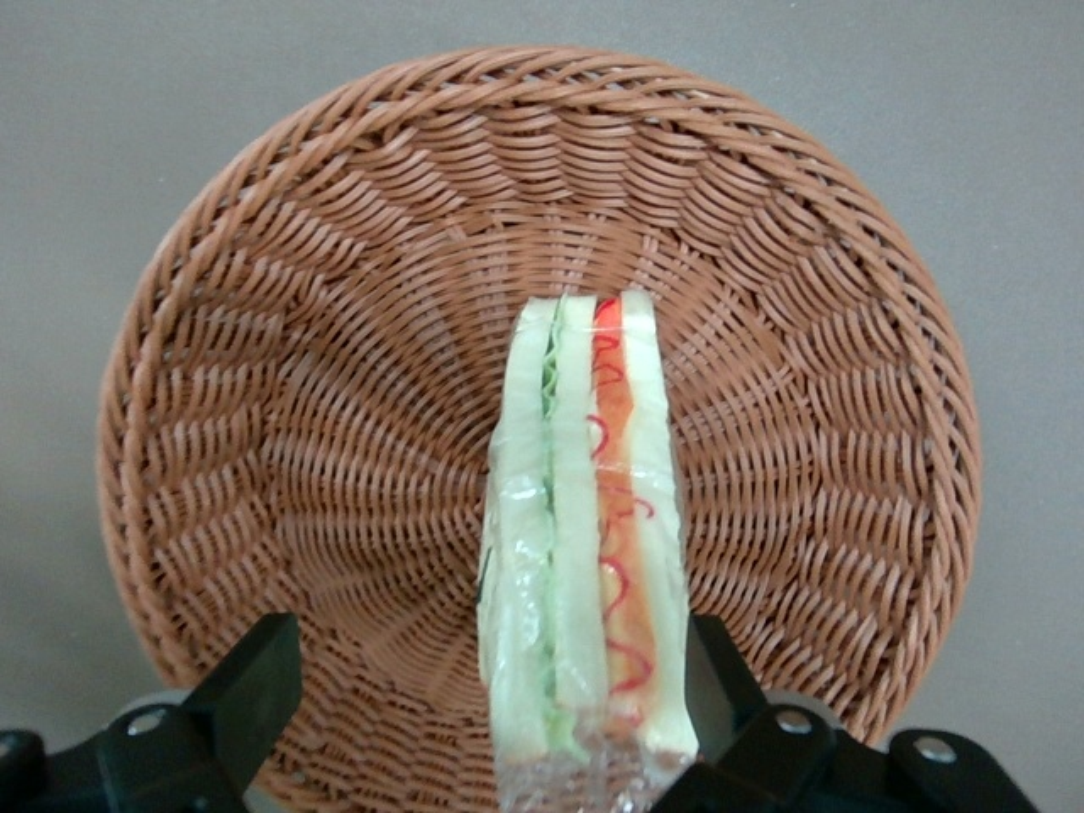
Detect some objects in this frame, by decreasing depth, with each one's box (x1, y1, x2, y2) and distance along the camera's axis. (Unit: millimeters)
brown wicker basket: [100, 47, 979, 811], 256 mm
wrapped sandwich: [478, 291, 698, 811], 159 mm

